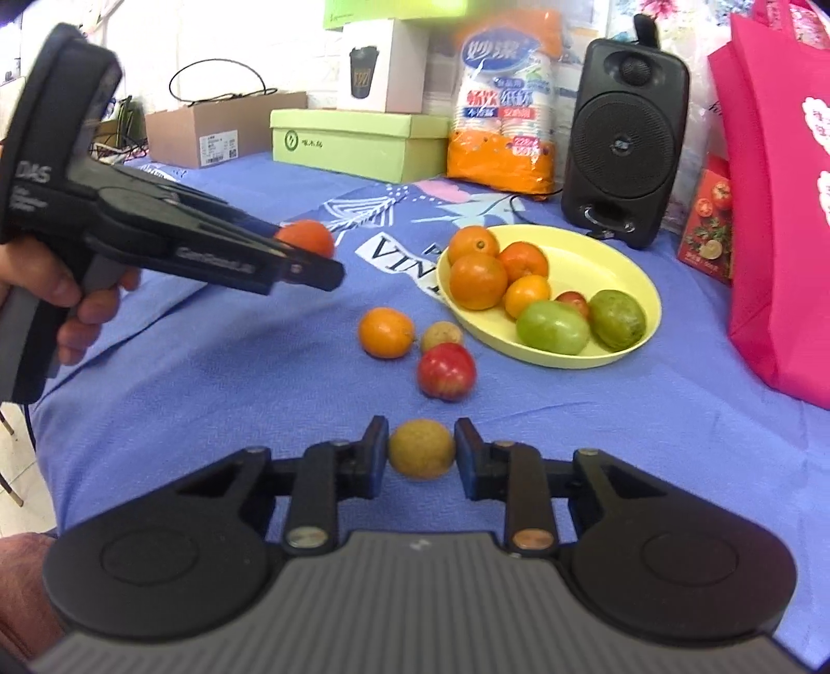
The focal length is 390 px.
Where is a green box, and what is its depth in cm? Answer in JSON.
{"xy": [382, 146], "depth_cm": 45.8}
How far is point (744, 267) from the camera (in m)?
0.253
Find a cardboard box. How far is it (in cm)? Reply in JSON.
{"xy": [206, 134], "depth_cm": 53.7}
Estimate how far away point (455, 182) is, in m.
0.498
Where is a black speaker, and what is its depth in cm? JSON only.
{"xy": [632, 99], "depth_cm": 30.3}
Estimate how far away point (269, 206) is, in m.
0.411
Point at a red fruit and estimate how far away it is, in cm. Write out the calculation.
Pixel: (447, 366)
Edges: (417, 372), (476, 372)
Apparent span = 476 - 417 = 59 px
Physical span: about 3.2 cm
Depth = focal length * physical span / apparent span = 390 * 3.2 / 59 = 21.2 cm
